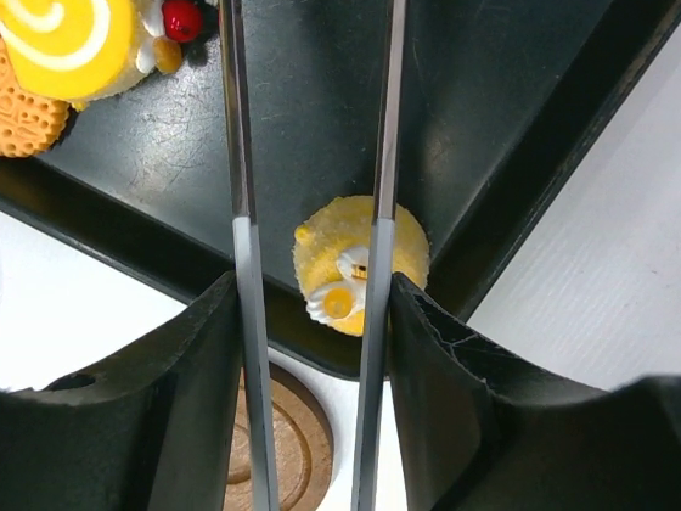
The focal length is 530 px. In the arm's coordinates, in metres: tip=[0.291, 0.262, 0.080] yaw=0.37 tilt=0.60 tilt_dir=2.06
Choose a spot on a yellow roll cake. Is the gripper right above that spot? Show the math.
Yellow roll cake: pixel (331, 237)
Going straight down, the gripper lands at: (327, 225)
Gap right in the image ~ 0.002 m
Gap up in the image ~ -0.003 m
Image right, in the arm's axes = (cos(yaw), sin(yaw)) = (cos(0.37), sin(0.37)) = (0.932, 0.362)
Image up, in the arm's axes = (-sin(yaw), cos(yaw)) = (-0.362, 0.932)
Move = gap right * image right + gap up * image up = 0.002 * (0.932, 0.362) + (-0.003) * (-0.362, 0.932) = (0.003, -0.002) m
Goal = tip + move = (0.291, 0.262) + (0.003, -0.002) = (0.294, 0.260) m
Length of the move = sqrt(0.003**2 + (-0.002)**2) = 0.004 m
Lined up (within 0.02 m)? 0.004 < 0.02, so yes
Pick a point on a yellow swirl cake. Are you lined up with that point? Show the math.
Yellow swirl cake: pixel (91, 26)
Going straight down, the gripper lands at: (327, 225)
Gap right in the image ~ -0.075 m
Gap up in the image ~ 0.072 m
Image right, in the arm's axes = (cos(yaw), sin(yaw)) = (cos(0.37), sin(0.37)) = (0.932, 0.362)
Image up, in the arm's axes = (-sin(yaw), cos(yaw)) = (-0.362, 0.932)
Move = gap right * image right + gap up * image up = -0.075 * (0.932, 0.362) + 0.072 * (-0.362, 0.932) = (-0.096, 0.040) m
Goal = tip + move = (0.291, 0.262) + (-0.096, 0.040) = (0.195, 0.302) m
Length of the move = sqrt((-0.096)**2 + 0.040**2) = 0.104 m
Lined up (within 0.02 m)? 0.104 >= 0.02, so no
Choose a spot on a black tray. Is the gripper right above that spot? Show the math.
Black tray: pixel (542, 20)
Going straight down, the gripper lands at: (327, 225)
Gap right in the image ~ 0.077 m
Gap up in the image ~ 0.074 m
Image right, in the arm's axes = (cos(yaw), sin(yaw)) = (cos(0.37), sin(0.37)) = (0.932, 0.362)
Image up, in the arm's axes = (-sin(yaw), cos(yaw)) = (-0.362, 0.932)
Move = gap right * image right + gap up * image up = 0.077 * (0.932, 0.362) + 0.074 * (-0.362, 0.932) = (0.045, 0.097) m
Goal = tip + move = (0.291, 0.262) + (0.045, 0.097) = (0.336, 0.359) m
Length of the move = sqrt(0.045**2 + 0.097**2) = 0.107 m
Lined up (within 0.02 m)? 0.107 >= 0.02, so no
